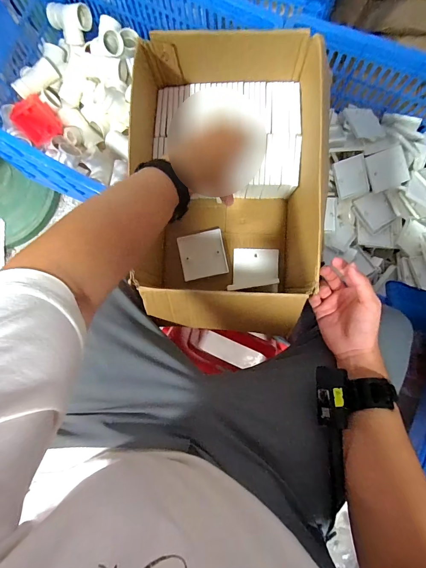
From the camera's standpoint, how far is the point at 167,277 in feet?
1.901

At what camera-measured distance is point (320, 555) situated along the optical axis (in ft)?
1.140

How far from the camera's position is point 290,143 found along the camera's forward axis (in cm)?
49.8

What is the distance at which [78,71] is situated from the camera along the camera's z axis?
80.2 centimetres

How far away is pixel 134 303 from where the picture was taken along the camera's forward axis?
46.3 cm

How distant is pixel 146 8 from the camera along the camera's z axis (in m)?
0.699

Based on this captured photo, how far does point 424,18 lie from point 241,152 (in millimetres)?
844

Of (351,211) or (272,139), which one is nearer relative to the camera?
(272,139)

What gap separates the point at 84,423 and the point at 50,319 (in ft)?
0.759

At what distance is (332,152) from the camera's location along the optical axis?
0.708 m

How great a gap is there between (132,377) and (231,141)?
369 millimetres

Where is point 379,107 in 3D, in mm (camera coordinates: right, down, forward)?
(387, -409, 703)

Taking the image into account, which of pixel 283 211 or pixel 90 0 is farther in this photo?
pixel 90 0

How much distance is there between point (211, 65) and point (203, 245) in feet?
0.937

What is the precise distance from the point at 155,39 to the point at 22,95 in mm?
540

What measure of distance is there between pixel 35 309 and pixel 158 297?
8.78 inches

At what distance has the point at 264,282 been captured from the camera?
572 millimetres

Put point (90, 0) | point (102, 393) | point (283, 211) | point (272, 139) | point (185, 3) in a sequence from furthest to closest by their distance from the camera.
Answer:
1. point (90, 0)
2. point (185, 3)
3. point (283, 211)
4. point (272, 139)
5. point (102, 393)

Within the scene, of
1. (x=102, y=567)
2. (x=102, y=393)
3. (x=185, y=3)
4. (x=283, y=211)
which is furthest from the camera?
(x=185, y=3)

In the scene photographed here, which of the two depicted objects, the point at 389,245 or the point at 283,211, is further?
the point at 389,245

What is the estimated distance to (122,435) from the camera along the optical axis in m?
0.383

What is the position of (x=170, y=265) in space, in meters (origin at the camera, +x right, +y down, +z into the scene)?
(-0.082, -0.034, 0.576)

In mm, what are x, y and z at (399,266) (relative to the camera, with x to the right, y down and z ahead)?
(437, -41, 709)
